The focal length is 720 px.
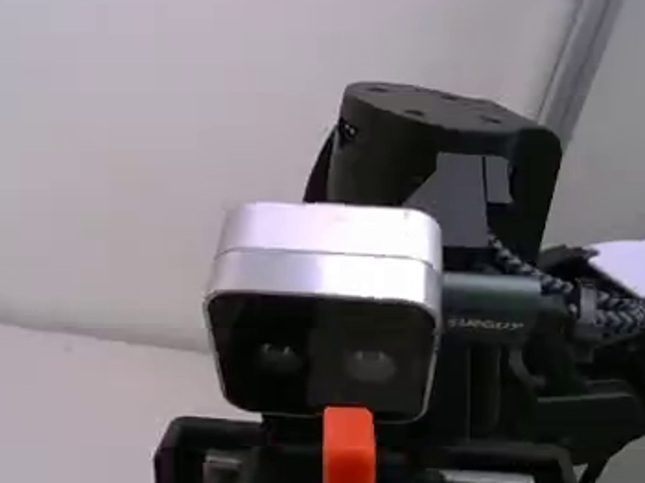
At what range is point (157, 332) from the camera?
94.6 cm

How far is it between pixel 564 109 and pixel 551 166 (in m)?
0.672

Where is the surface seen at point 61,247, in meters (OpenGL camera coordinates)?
(-0.320, -0.008, -0.887)

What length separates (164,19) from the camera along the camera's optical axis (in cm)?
79.5

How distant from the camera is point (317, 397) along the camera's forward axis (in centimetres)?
15.3

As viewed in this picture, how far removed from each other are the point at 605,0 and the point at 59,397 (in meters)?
0.756

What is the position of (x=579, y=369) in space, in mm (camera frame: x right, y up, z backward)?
(95, -47, -262)

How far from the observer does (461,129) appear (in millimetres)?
212

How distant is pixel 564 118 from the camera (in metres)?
0.865

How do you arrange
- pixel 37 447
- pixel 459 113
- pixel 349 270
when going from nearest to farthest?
pixel 349 270 → pixel 459 113 → pixel 37 447

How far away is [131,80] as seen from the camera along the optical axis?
816mm

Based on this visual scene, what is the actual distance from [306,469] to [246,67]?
0.711 meters

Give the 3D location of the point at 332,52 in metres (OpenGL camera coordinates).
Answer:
(0.012, 0.214, -0.830)

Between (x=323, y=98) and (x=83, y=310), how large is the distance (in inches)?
15.98

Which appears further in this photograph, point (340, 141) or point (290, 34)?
point (290, 34)

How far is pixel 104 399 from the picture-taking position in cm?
81.7

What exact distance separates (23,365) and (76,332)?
10.4 cm

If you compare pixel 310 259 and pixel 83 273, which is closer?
pixel 310 259

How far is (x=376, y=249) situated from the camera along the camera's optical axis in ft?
0.435

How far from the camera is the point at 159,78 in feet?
2.689

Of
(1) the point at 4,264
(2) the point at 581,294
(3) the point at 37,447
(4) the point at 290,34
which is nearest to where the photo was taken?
(2) the point at 581,294

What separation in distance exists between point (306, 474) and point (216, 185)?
0.734m

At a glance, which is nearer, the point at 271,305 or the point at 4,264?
the point at 271,305
